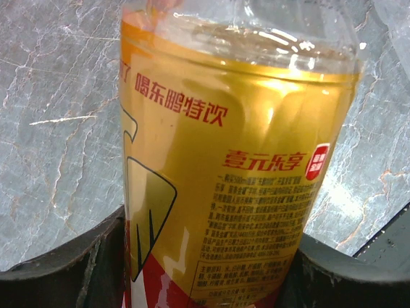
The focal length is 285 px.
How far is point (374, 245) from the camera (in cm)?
29.3
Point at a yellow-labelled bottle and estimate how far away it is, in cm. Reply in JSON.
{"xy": [239, 130], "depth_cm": 6.1}
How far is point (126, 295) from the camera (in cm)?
10.9
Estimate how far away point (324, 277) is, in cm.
6.4
